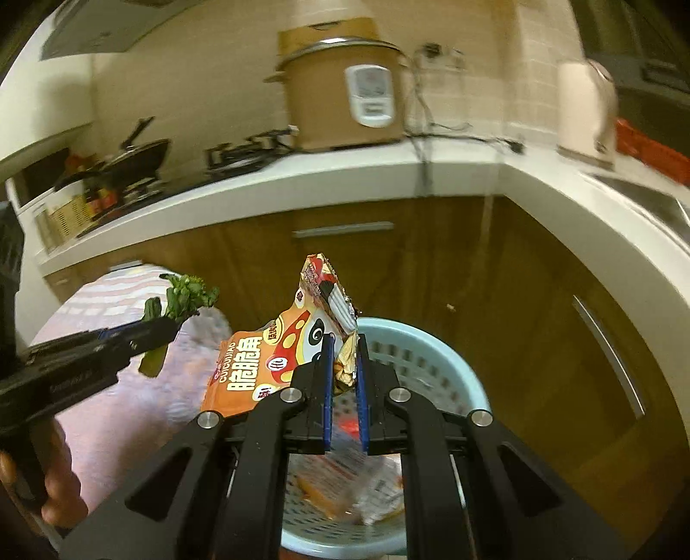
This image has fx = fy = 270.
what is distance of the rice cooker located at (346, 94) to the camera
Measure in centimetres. 39.3 cm
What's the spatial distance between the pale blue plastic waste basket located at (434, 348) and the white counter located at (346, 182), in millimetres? 235 mm
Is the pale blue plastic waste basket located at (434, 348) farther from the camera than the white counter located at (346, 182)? No
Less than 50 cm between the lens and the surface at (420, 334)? Yes
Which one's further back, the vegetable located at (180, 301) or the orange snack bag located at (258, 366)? The vegetable
